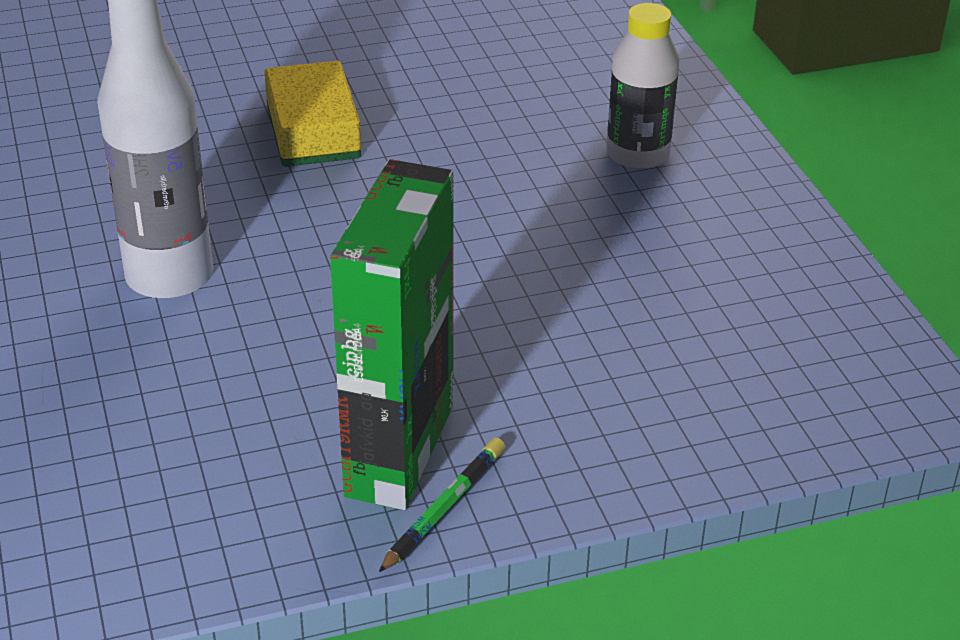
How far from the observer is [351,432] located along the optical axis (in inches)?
36.47

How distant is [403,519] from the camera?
94.9cm

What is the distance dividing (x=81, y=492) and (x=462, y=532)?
0.736ft

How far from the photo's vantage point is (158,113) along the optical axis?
1.019m

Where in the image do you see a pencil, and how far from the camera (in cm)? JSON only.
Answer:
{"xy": [443, 503], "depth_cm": 94.6}

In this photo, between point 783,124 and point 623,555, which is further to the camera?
point 783,124

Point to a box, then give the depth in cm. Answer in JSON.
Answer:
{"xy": [394, 331], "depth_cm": 87.0}

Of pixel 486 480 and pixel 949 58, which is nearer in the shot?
pixel 486 480

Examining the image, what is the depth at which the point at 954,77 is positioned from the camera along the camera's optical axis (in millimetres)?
2828

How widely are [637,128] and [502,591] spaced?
41.5 cm

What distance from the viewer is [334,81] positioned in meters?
1.261

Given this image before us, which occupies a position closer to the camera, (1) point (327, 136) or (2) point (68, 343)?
(2) point (68, 343)

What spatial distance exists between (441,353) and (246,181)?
313mm

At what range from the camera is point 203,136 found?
1.260m

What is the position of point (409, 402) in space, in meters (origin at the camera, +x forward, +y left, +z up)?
(0.915, 0.039, -0.046)

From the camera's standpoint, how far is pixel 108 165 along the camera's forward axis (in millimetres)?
1057

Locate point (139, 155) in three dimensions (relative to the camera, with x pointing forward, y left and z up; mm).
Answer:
(1034, 213, 103)

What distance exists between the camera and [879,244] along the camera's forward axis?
8.037ft

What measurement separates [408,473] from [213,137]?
1.382 feet
